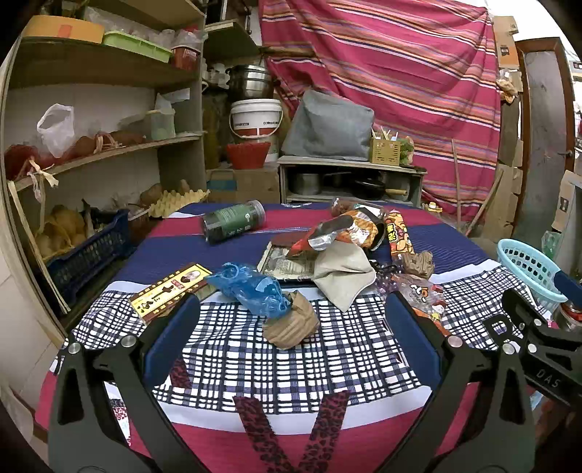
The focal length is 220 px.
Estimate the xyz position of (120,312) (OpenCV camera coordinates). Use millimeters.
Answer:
(-230, 109, 224)

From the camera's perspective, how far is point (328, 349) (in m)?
0.206

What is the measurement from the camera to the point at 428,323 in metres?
0.075

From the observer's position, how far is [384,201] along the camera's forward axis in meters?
1.120

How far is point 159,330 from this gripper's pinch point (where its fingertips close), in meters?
0.079

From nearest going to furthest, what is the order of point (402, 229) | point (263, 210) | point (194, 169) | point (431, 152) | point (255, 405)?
1. point (255, 405)
2. point (402, 229)
3. point (263, 210)
4. point (194, 169)
5. point (431, 152)

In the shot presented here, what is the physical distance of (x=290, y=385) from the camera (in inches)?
6.69

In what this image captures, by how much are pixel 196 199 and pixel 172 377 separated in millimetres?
815

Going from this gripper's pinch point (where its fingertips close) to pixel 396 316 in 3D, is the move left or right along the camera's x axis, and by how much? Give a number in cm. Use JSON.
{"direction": "right", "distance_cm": 5.0}

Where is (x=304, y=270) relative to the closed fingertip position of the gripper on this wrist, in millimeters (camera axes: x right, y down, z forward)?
(20, 21, 193)

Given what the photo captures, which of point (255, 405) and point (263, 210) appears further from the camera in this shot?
point (263, 210)

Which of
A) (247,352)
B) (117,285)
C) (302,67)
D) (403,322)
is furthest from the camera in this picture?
(302,67)

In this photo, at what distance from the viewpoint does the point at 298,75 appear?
1.179m

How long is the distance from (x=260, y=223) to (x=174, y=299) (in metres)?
0.260

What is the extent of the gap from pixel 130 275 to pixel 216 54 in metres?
1.392

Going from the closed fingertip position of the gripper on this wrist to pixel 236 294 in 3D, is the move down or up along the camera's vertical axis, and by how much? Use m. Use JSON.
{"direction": "down", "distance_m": 0.029}

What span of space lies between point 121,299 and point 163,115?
0.704 meters

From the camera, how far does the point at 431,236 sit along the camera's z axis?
41.6cm

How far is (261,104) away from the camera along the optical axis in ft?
3.533

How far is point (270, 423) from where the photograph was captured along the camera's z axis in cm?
13.4

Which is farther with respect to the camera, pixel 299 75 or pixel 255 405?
pixel 299 75

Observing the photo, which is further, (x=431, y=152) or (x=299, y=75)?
(x=431, y=152)

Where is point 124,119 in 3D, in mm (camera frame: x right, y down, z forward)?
(-627, -423, 594)

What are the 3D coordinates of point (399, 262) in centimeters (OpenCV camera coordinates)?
(17.1, 4.9, 32.3)

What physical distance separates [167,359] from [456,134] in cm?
189.8

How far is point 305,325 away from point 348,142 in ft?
3.436

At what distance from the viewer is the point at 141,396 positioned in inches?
1.54
